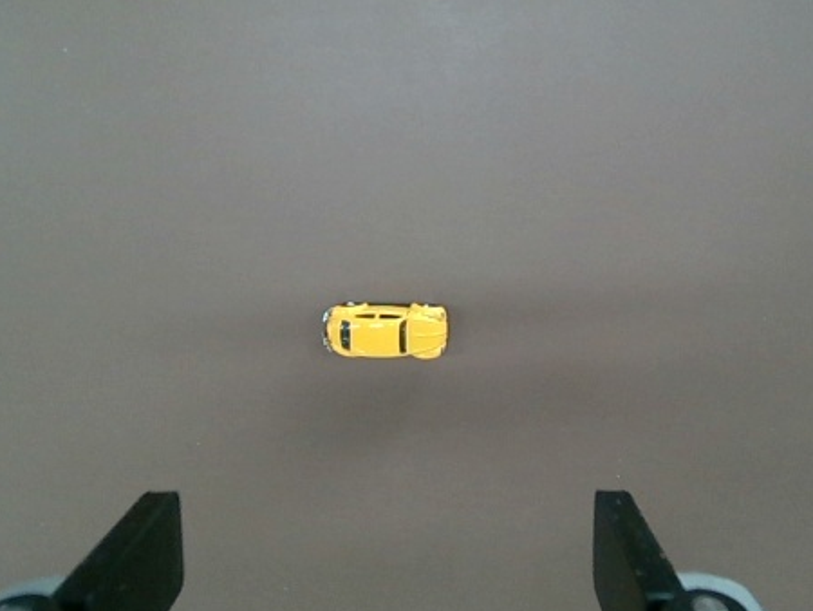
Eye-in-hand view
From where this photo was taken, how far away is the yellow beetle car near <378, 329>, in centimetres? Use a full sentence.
Along the camera's viewing axis, the yellow beetle car near <378, 329> is 59.8 cm out.
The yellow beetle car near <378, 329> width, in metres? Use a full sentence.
The yellow beetle car near <378, 329> has a width of 0.045 m.
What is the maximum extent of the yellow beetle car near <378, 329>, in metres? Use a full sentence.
The length of the yellow beetle car near <378, 329> is about 0.107 m.
